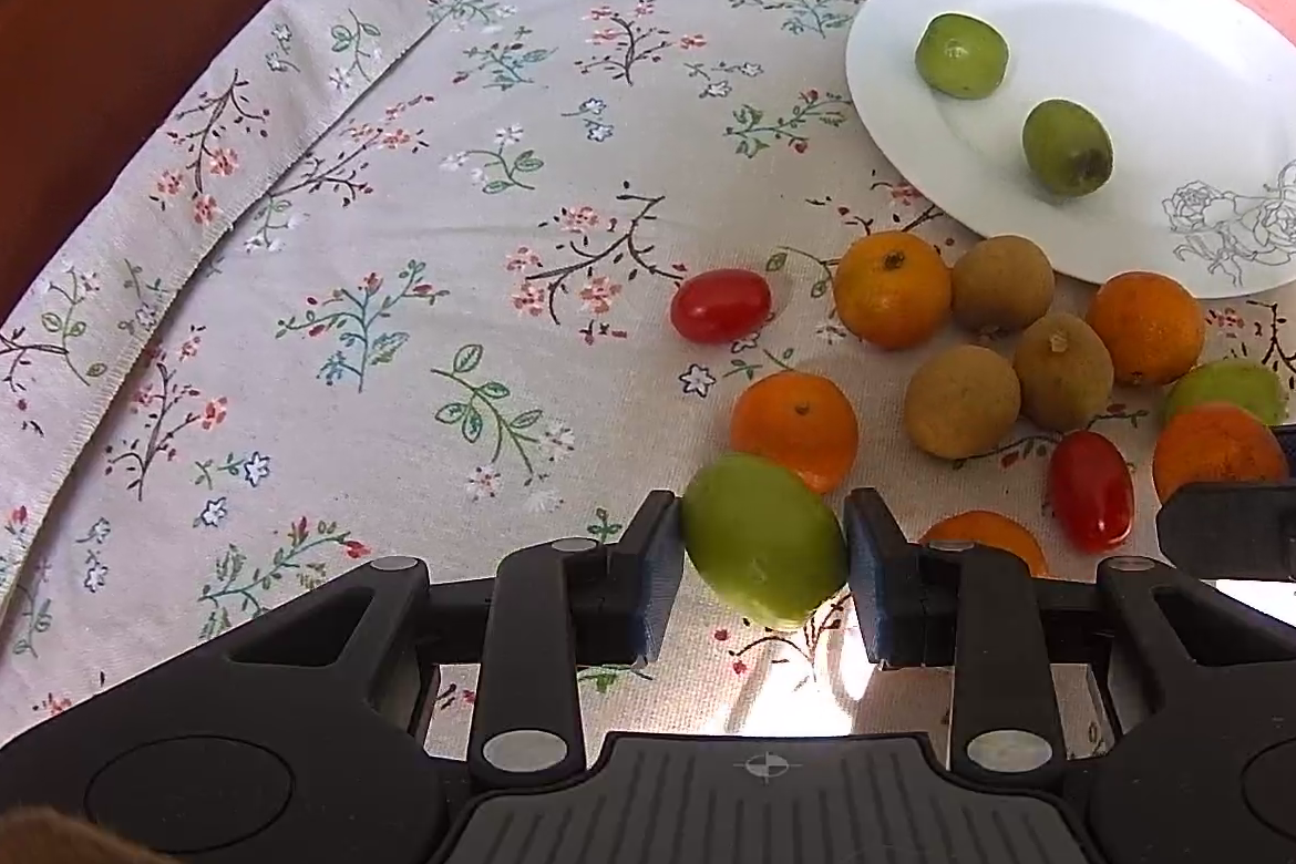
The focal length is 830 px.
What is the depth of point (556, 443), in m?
0.21
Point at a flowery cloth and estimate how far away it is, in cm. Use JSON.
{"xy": [359, 312], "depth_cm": 23.0}
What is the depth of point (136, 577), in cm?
17.3
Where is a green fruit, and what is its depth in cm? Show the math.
Location: (759, 533)
Opposite edges: (701, 469), (818, 603)
Apparent size = √((818 − 701)² + (603 − 469)²) = 178 px
True size ≈ 3.2 cm
Depth = focal length × true size ÷ apparent size = 830 × 3.2 ÷ 178 = 14.9 cm
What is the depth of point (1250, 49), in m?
0.30
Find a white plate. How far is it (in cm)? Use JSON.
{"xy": [1233, 193], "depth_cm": 26.1}
